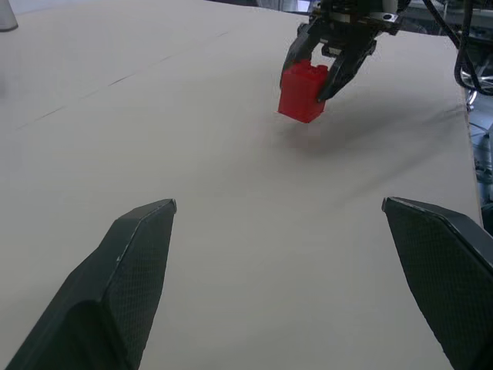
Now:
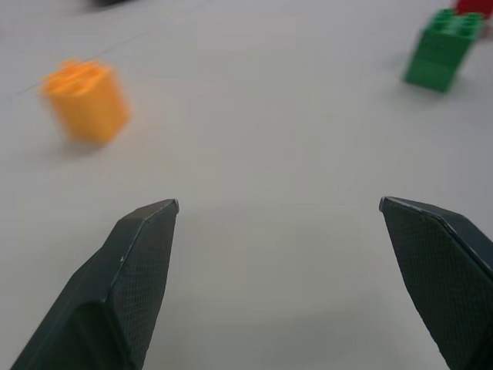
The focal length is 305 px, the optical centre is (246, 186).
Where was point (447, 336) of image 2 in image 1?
on the gripper
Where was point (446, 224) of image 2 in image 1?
on the gripper
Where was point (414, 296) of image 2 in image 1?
on the gripper
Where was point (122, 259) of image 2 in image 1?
on the gripper
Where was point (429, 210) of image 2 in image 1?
on the gripper
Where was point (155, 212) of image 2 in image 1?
on the gripper
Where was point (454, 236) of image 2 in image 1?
on the gripper
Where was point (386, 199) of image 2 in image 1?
on the gripper
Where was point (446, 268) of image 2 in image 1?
on the gripper
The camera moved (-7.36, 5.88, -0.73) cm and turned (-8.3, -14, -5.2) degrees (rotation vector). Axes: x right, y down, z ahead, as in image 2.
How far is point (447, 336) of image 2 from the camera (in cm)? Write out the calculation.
Match in image 1: it moves with the camera, so can't triangulate
Estimated depth ≈ 6.8 cm
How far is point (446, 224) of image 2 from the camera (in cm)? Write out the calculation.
Match in image 1: it moves with the camera, so can't triangulate
Estimated depth ≈ 7.1 cm
